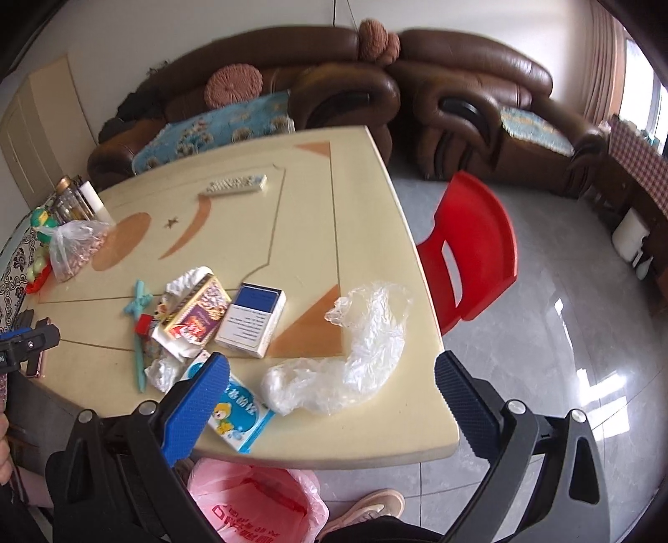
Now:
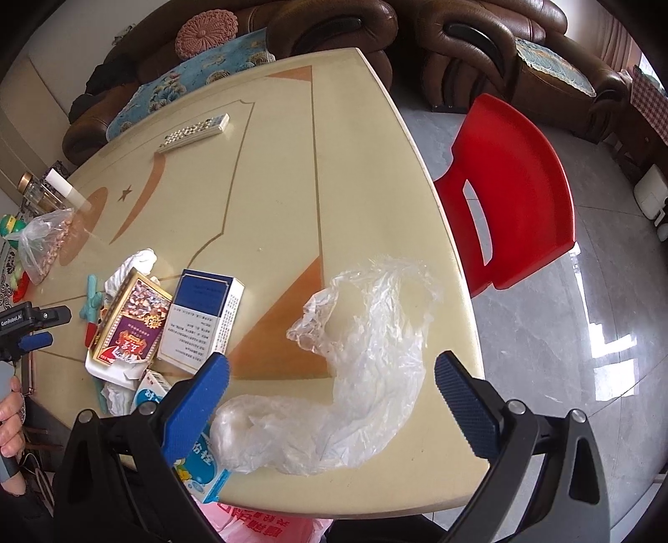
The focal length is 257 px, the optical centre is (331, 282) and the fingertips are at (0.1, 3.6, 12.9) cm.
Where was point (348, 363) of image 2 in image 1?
[358, 334]
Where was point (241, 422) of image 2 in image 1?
[285, 376]
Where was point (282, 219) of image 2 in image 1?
[312, 259]
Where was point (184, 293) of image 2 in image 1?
[243, 298]
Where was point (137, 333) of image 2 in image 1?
[202, 320]
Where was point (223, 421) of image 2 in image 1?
[274, 374]
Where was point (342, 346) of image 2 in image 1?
[355, 325]
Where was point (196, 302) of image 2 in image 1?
[252, 303]
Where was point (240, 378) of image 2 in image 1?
[278, 357]
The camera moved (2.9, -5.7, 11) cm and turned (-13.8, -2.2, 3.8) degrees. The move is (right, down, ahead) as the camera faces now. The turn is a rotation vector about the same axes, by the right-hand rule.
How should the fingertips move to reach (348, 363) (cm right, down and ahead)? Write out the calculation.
Match in image 1: (358, 334)
Lens distortion: small
With the camera's turn undone = (358, 334) rotated by (13.8, 2.2, -3.8) degrees = (369, 269)
Shift in y = 269 - 363 = -94 px
Pixels from centre = 269 - 282 = -13 px
Depth = (focal length * move down - pixels from centre * move ahead) / shift = (257 * (-5.7) - (-13) * 11) / (-94) = (-1464.9 - (-143)) / (-94) = -1321.9 / (-94) = 14.1 cm
Right of the camera ≈ 1.0 cm
Down from the camera ≈ 4.6 cm
Offset = (right, down, depth) - fingertips = (1.0, 4.6, 14.1) - (0.1, 3.6, 12.9) = (0.9, 1.0, 1.2) cm
If I closed now, would that point be between the fingertips? maybe
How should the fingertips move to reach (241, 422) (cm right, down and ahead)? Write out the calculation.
Match in image 1: (285, 376)
Lens distortion: too large to triangulate
Depth by eye ≈ 14.0 cm
Right of the camera ≈ -5.8 cm
Down from the camera ≈ 9.1 cm
Offset = (right, down, depth) - fingertips = (-5.8, 9.1, 14.0) - (0.1, 3.6, 12.9) = (-5.9, 5.5, 1.1) cm
If I closed now, would that point be between the fingertips? no
